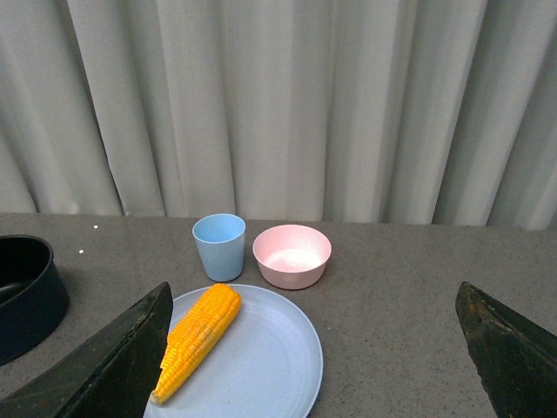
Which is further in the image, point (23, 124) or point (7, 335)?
point (23, 124)

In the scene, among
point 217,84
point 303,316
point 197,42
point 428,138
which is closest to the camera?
point 303,316

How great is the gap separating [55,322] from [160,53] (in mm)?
415

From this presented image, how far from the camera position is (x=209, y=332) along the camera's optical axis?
39.1 cm

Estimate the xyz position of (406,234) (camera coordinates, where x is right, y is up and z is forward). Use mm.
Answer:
(232, -39, 631)

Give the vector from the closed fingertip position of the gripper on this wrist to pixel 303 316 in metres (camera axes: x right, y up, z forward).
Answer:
(0.022, -0.104, 0.323)

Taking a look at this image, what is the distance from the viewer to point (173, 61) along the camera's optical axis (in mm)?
518

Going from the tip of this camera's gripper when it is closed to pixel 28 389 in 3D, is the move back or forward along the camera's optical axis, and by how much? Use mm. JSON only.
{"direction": "back", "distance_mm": 39}

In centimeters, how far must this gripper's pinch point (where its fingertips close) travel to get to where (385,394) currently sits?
33.4

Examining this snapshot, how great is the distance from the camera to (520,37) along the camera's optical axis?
0.494 metres

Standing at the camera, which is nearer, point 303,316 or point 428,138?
point 303,316

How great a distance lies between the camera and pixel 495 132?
0.570 m

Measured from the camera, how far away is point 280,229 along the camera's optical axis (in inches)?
22.39

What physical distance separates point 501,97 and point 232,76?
42.8 centimetres

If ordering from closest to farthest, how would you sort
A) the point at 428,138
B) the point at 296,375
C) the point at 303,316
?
the point at 296,375 < the point at 303,316 < the point at 428,138

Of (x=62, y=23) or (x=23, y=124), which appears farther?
(x=23, y=124)

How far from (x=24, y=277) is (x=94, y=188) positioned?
0.698 feet

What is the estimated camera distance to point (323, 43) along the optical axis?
1.709 ft

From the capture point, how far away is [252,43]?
0.515 m

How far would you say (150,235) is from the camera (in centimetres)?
62.9

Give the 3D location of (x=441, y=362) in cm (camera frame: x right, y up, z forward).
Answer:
(18.9, -17.4, 39.9)

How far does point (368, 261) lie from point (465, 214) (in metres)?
0.248

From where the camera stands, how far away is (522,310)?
471 millimetres

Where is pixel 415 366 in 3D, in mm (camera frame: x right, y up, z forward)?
(157, -176, 396)

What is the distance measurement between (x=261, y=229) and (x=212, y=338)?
280 mm

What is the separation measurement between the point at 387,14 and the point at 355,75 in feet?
0.306

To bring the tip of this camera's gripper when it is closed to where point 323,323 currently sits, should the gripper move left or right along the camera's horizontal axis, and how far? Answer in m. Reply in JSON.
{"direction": "right", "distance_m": 0.050}
